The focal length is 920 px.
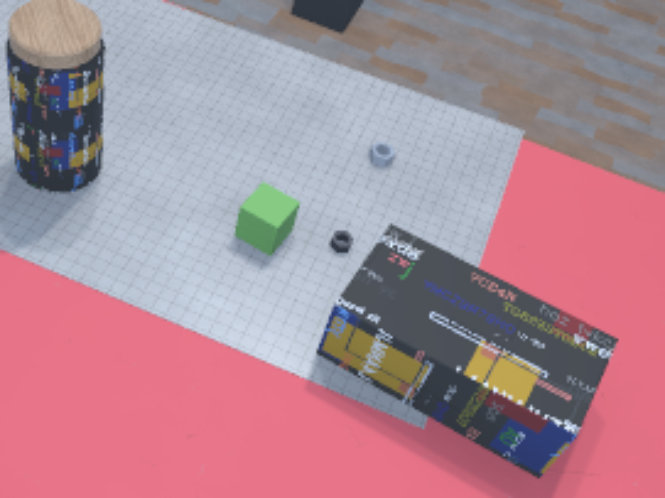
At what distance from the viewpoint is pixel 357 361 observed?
2.201ft

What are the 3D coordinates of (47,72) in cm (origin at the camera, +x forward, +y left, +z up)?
(63.8, 20.0, 12.5)

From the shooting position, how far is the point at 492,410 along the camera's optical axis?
2.091 feet

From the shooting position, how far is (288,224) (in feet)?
2.419

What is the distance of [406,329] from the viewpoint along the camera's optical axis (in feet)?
2.104

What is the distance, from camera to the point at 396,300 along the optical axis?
0.656m

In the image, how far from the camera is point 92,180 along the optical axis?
0.740 m

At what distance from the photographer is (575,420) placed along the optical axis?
2.045 feet

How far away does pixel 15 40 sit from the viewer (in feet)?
2.067

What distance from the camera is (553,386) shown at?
63.8 cm
